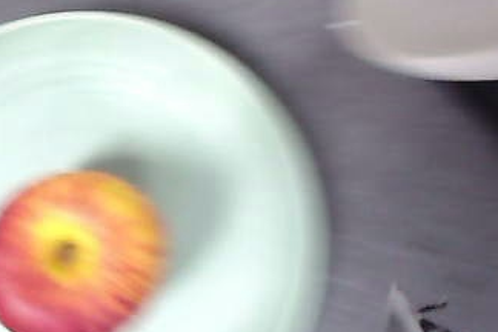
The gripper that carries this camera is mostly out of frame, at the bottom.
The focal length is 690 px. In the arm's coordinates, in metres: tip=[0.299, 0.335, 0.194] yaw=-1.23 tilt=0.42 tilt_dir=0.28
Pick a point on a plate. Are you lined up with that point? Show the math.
Plate: at (43, 96)
Where the gripper would land: (141, 275)
Gap right in the picture ≈ -0.043 m
Gap up in the picture ≈ 0.074 m
Picture right, in the arm's axes = (cos(yaw), sin(yaw)) = (cos(-1.23), sin(-1.23)) = (0.334, -0.942)
Picture up, in the arm's axes = (-sin(yaw), cos(yaw)) = (0.942, 0.334)
Move = gap right * picture right + gap up * picture up = -0.043 * (0.334, -0.942) + 0.074 * (0.942, 0.334) = (0.055, 0.065) m
Goal = tip + move = (0.299, 0.335) + (0.055, 0.065) = (0.354, 0.400) m
Length of the move = sqrt(0.055^2 + 0.065^2) = 0.085 m
Lined up (within 0.02 m)? 0.085 >= 0.02, so no
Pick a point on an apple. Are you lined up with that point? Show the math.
Apple: at (74, 262)
Where the gripper would land: (141, 275)
Gap right in the picture ≈ -0.024 m
Gap up in the picture ≈ 0.005 m
Picture right, in the arm's axes = (cos(yaw), sin(yaw)) = (cos(-1.23), sin(-1.23)) = (0.334, -0.942)
Picture up, in the arm's axes = (-sin(yaw), cos(yaw)) = (0.942, 0.334)
Move = gap right * picture right + gap up * picture up = -0.024 * (0.334, -0.942) + 0.005 * (0.942, 0.334) = (-0.003, 0.024) m
Goal = tip + move = (0.299, 0.335) + (-0.003, 0.024) = (0.296, 0.359) m
Length of the move = sqrt((-0.003)^2 + 0.024^2) = 0.024 m
Lined up (within 0.02 m)? 0.024 >= 0.02, so no
